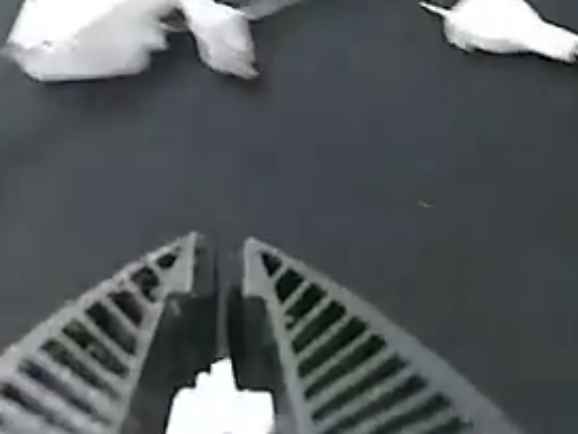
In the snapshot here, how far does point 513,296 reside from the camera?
260 mm

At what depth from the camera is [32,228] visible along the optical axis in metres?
0.345

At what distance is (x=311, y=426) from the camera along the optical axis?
97 mm

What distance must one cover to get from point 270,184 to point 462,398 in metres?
0.220

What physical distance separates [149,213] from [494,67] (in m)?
0.126

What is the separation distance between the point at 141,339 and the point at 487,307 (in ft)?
0.550

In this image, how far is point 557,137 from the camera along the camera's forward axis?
0.942 ft

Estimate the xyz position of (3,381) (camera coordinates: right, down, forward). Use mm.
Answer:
(-29, 16, 100)

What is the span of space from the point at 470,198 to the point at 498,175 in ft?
0.037

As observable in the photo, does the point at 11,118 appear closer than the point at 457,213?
No

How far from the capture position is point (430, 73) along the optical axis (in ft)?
1.052

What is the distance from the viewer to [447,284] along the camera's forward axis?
0.881 ft

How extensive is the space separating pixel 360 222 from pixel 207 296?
0.174 m

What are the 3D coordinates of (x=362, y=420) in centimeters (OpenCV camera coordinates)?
(0.7, 2.0, 9.7)

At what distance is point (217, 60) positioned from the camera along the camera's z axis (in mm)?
353

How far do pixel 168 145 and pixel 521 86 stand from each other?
0.410ft

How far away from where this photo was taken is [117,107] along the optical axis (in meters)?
0.365

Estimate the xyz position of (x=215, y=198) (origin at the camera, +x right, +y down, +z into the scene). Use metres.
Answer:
(-0.024, -0.006, 0.320)

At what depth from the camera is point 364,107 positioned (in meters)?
0.320
